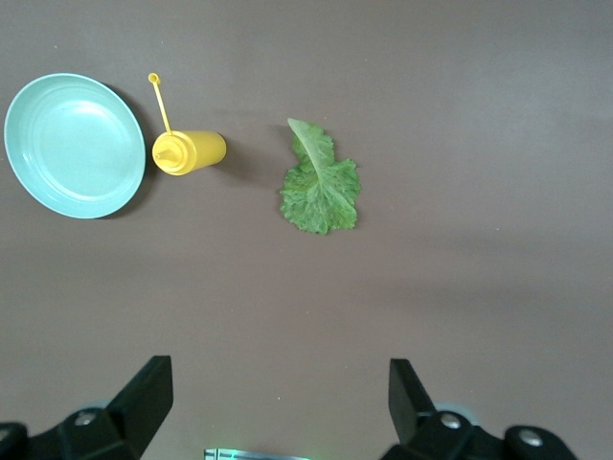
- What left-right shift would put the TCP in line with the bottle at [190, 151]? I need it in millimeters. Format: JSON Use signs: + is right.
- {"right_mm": -115}
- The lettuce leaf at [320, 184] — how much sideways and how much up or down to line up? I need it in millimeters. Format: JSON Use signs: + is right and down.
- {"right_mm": 30, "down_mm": -84}
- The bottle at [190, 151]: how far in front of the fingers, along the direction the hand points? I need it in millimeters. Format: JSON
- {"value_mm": 250}
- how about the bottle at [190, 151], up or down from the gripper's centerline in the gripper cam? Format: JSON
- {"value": "up"}
